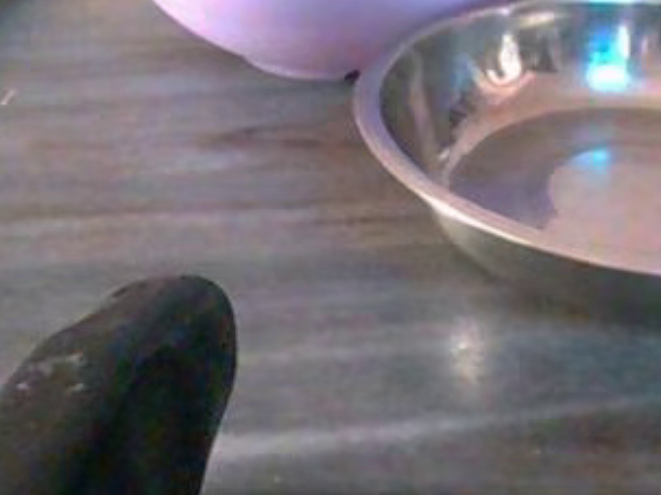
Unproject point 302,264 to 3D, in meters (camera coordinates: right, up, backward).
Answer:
(-0.006, -0.004, -0.208)

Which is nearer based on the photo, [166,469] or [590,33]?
[166,469]

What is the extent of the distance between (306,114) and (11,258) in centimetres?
9.2

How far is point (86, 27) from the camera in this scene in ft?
1.098

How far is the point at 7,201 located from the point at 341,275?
94mm

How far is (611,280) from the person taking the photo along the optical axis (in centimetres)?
15.5

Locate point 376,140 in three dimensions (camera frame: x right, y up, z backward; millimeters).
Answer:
(10, 22, -185)

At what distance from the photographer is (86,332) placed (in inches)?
3.21

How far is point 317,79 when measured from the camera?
28.2 centimetres

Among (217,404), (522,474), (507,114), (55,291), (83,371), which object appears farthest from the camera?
(507,114)

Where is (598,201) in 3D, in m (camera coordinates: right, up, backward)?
(0.068, 0.012, -0.218)

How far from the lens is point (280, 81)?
0.286m

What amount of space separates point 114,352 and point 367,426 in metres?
0.094

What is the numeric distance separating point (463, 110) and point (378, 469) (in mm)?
116

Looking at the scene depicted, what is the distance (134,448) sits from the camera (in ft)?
0.247

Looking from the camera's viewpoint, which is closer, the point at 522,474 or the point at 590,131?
the point at 522,474

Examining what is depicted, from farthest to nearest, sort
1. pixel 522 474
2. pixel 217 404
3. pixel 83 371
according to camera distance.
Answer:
1. pixel 522 474
2. pixel 217 404
3. pixel 83 371

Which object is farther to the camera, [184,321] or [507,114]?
[507,114]

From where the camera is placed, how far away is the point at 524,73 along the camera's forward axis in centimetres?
25.1

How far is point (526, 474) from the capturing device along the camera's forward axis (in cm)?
15.5

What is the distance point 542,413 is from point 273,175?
0.352ft

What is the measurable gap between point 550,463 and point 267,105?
15.4 centimetres

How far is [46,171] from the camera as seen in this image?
253mm
